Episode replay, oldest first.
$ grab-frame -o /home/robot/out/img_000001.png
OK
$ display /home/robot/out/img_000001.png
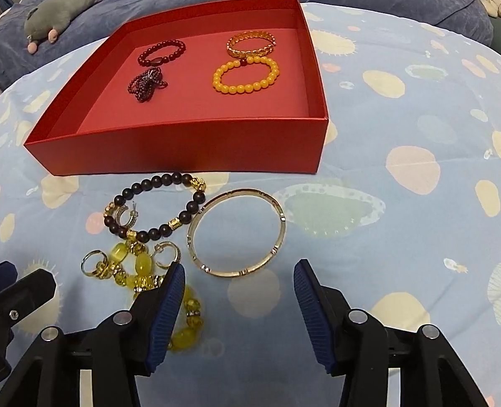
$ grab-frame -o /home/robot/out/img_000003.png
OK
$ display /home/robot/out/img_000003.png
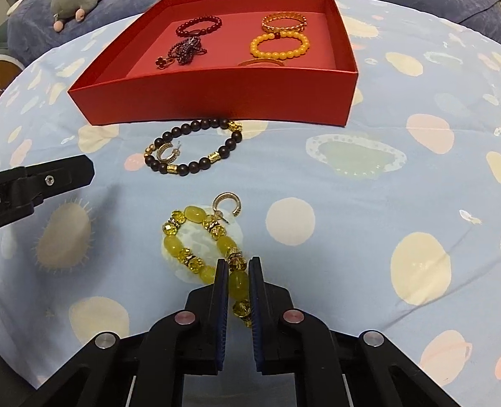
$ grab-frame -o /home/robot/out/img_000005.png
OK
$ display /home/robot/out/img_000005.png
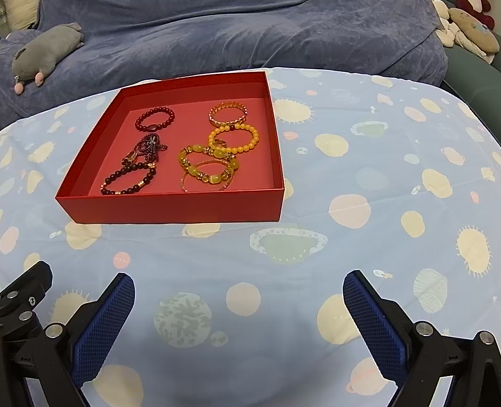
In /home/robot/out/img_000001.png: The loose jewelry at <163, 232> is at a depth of 15.8 cm.
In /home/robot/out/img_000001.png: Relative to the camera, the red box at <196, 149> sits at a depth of 15.7 cm.
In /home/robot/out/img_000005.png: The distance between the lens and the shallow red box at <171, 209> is 24.0 cm.
